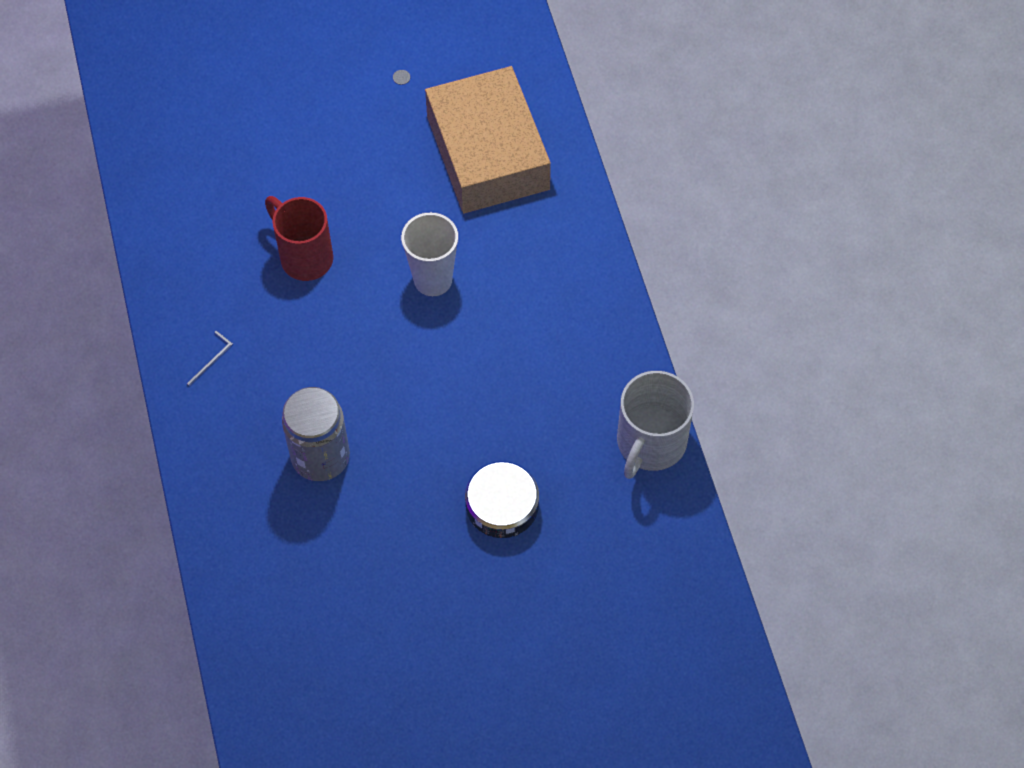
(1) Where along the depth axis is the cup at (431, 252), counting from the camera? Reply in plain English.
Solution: Around 2.34 m.
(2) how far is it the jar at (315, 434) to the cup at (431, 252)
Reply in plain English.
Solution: Just about 0.33 m.
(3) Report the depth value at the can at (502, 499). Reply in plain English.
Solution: I'd say 2.18 m.
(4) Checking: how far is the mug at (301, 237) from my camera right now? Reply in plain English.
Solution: I'd say 2.38 m.
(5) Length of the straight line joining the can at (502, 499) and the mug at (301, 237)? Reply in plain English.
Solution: About 0.45 m.
